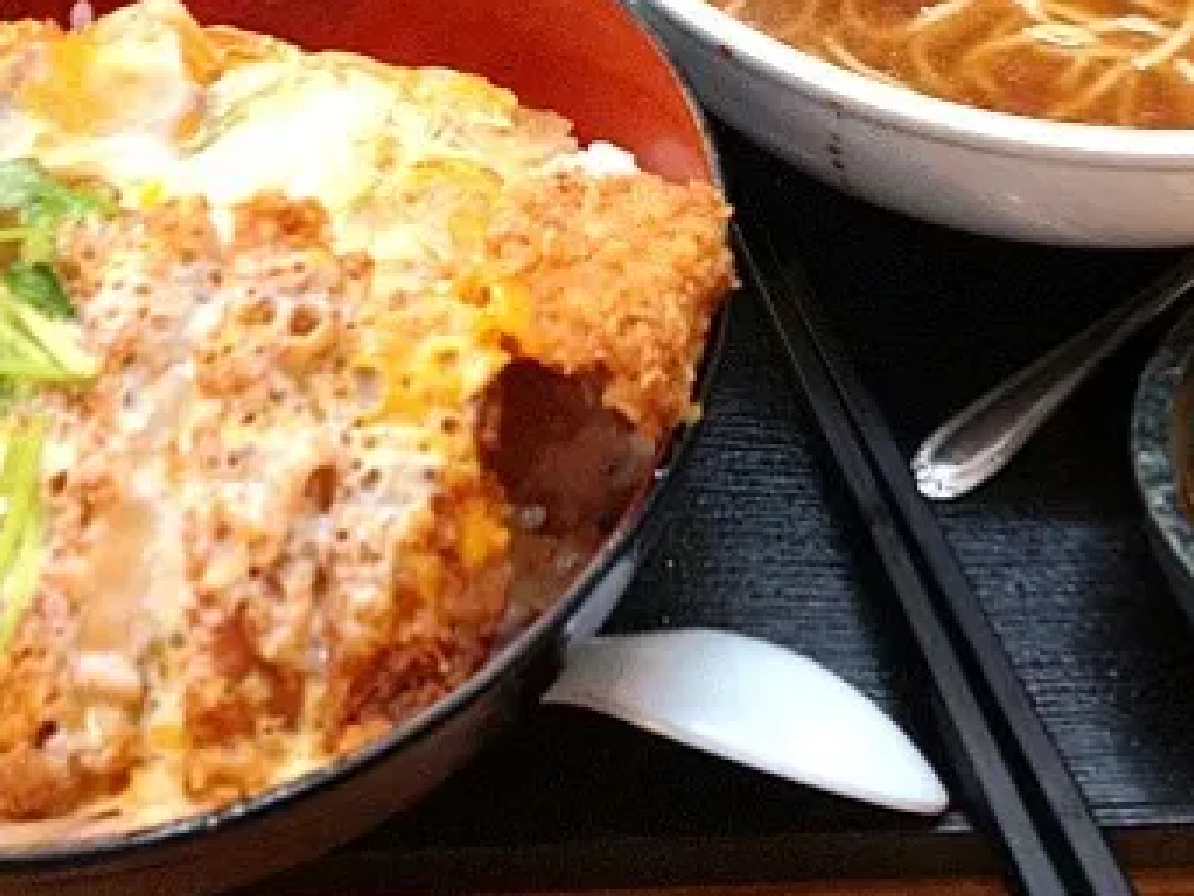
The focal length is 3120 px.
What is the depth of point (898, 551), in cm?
53.7
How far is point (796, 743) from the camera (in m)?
0.497
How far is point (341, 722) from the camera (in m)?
0.463
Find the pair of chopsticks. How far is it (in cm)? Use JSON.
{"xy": [1006, 743], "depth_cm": 50.8}
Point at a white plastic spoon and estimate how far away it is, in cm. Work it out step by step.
Location: (751, 712)
Edges: (572, 652), (947, 792)
Size in pixels = √((947 - 572)² + (792 - 652)²) = 400 px
Real size ≈ 6.4 cm
Depth = focal length × real size / size in pixels = 3120 × 6.4 / 400 = 49.9 cm
